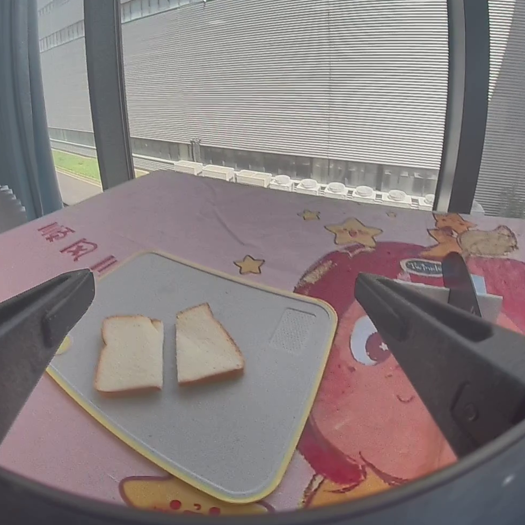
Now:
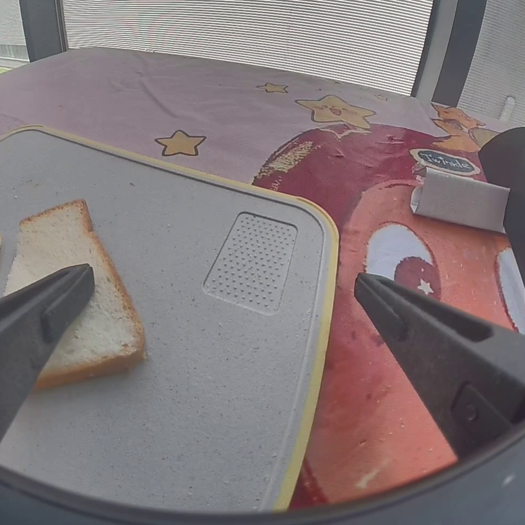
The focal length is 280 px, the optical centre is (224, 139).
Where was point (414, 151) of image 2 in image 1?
[403, 261]
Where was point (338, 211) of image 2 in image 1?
[341, 306]
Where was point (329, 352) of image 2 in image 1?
[325, 372]
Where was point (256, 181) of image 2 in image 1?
[295, 290]
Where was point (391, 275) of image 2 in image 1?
[363, 343]
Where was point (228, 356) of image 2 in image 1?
[280, 371]
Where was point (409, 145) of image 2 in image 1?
[400, 257]
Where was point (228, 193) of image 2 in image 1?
[279, 297]
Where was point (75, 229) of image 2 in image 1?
[206, 317]
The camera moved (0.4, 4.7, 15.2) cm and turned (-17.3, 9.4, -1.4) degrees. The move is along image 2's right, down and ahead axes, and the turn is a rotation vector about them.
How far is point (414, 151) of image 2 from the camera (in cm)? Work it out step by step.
In image 1: (403, 261)
Lens distortion: too large to triangulate
Estimated depth ≈ 21.5 cm
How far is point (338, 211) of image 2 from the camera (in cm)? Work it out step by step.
In image 1: (341, 306)
Lens distortion: too large to triangulate
Estimated depth ≈ 15.2 cm
